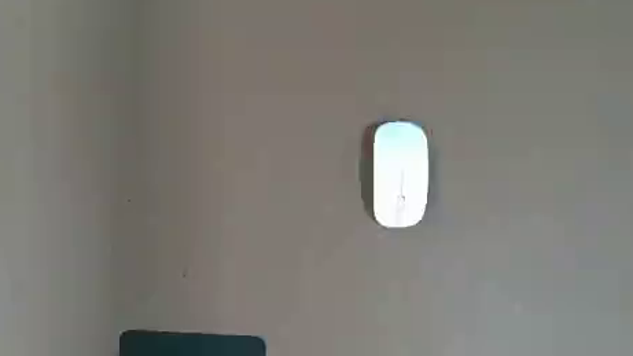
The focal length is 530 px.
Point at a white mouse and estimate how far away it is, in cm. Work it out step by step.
Location: (400, 157)
Edge pixels: (400, 121), (400, 227)
Span in pixels = 227 - 121 = 106 px
Real span ~ 11.4 cm
Depth = focal length * real span / span in pixels = 530 * 11.4 / 106 = 57.0 cm
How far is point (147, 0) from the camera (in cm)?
57.9
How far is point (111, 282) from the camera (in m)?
0.59
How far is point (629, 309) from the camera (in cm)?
58.5
